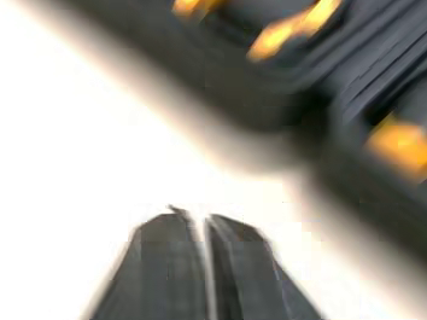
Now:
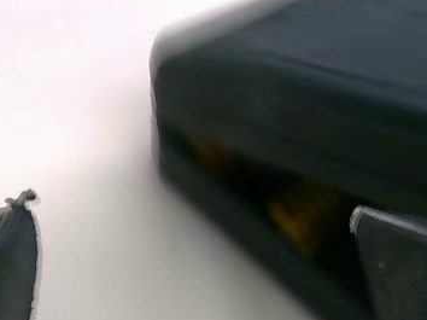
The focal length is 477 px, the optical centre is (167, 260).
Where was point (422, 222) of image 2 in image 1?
on the gripper
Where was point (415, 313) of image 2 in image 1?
on the gripper
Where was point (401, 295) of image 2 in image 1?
on the gripper
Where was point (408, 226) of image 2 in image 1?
on the gripper
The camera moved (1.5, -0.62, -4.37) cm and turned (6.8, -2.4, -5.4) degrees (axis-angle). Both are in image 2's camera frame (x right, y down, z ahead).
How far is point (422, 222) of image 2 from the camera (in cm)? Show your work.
In image 1: it moves with the camera, so can't triangulate
Depth ~ 7.9 cm
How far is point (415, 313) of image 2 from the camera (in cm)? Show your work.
In image 1: it moves with the camera, so can't triangulate
Depth ~ 7.8 cm
